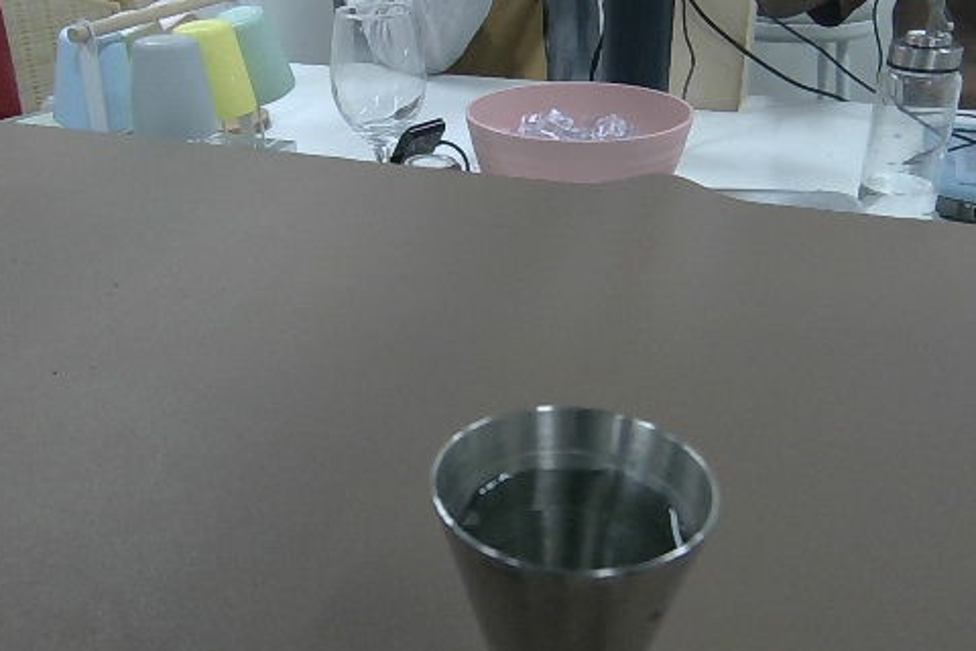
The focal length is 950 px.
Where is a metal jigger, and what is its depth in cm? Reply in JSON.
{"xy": [572, 590], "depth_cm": 13.7}
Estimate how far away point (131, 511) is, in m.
0.333
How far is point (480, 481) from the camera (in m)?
0.175
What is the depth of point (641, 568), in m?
0.137
